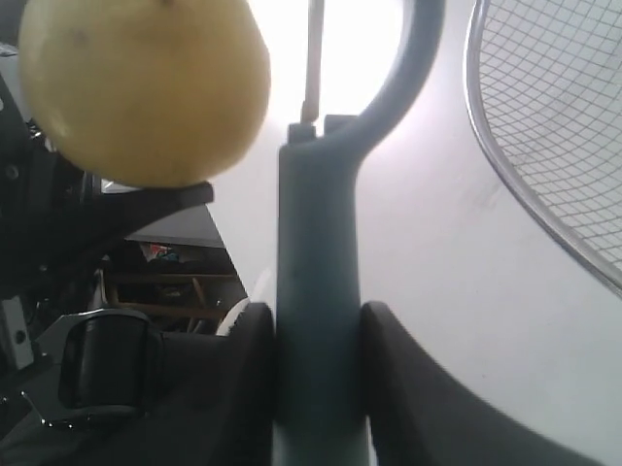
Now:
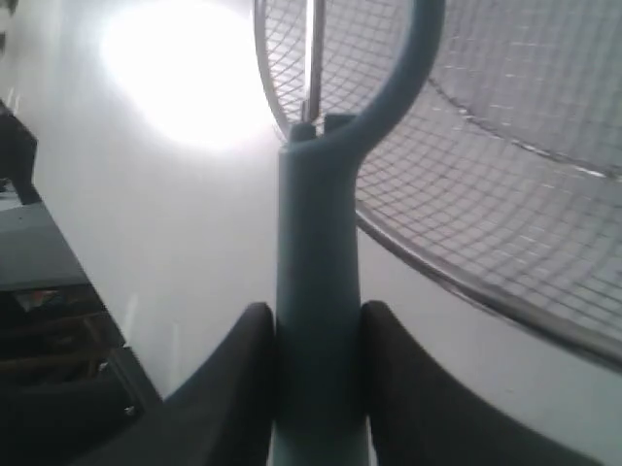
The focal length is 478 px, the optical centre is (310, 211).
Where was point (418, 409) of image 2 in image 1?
on the gripper
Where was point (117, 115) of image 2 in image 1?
[271, 99]
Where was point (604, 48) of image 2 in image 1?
out of view
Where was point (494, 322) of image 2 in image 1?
out of view
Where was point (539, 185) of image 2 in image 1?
out of view
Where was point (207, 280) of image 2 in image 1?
hidden
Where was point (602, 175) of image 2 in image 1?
out of view
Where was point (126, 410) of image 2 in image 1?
hidden
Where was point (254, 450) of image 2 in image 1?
on the gripper
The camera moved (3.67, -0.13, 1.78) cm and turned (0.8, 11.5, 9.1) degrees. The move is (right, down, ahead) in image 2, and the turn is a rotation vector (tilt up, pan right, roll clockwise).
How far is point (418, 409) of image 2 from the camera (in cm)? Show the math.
Match in image 1: it moves with the camera, so can't triangulate
Depth by eye: about 7.2 cm
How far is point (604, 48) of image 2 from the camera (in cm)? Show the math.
Match in image 1: out of view, so can't triangulate
Depth by eye: about 17.0 cm
